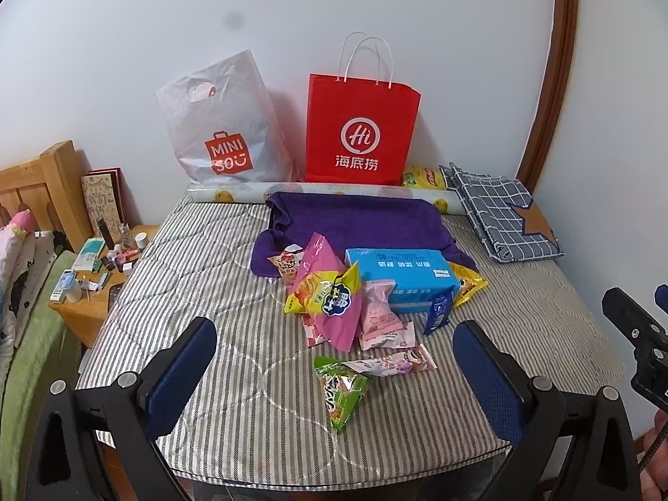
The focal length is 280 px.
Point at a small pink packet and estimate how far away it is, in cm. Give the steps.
Position in the image: (379, 320)
Opposite edges: (378, 280), (382, 334)
Apparent size = √((382 − 378)² + (334 − 280)²) = 54 px
Actual size ≈ 6.8 cm
Distance = focal length × actual size ÷ apparent size = 280 × 6.8 ÷ 54 = 35.3 cm
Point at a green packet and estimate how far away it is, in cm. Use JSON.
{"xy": [343, 385], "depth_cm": 24.8}
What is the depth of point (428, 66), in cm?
59.0
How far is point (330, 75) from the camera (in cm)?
58.6
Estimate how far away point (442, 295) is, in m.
0.363
